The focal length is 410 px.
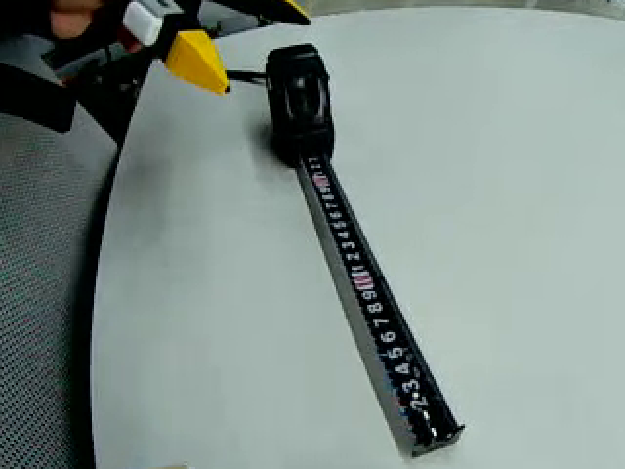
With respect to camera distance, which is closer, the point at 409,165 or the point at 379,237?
the point at 379,237

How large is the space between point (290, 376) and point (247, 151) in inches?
8.73

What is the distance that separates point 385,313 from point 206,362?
4.26 inches

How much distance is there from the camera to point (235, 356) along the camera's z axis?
0.751ft

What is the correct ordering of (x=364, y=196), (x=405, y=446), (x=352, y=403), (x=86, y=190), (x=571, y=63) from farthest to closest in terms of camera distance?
(x=571, y=63) → (x=86, y=190) → (x=364, y=196) → (x=352, y=403) → (x=405, y=446)

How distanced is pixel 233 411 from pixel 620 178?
362 millimetres

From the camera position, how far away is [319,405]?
0.201m

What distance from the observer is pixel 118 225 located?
328mm

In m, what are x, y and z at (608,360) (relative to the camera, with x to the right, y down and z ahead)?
(0.169, 0.071, 0.187)

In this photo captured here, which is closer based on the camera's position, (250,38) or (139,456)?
(139,456)

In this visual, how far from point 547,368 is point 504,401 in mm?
34

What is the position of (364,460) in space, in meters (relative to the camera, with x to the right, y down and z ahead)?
(0.021, 0.108, 0.178)

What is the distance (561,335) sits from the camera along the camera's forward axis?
20.5 cm

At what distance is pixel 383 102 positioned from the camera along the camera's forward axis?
40.6 cm

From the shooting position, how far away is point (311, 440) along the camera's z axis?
189mm

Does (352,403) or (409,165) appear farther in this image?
(409,165)

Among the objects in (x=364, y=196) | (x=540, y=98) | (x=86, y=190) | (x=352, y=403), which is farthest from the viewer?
(x=540, y=98)

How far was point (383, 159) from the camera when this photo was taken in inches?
13.25

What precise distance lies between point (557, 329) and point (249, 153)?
0.287 metres

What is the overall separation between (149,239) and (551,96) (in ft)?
1.443

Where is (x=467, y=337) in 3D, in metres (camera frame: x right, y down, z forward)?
(0.086, 0.057, 0.215)

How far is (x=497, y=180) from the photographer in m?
0.305

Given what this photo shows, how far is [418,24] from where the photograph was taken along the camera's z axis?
1.961 ft
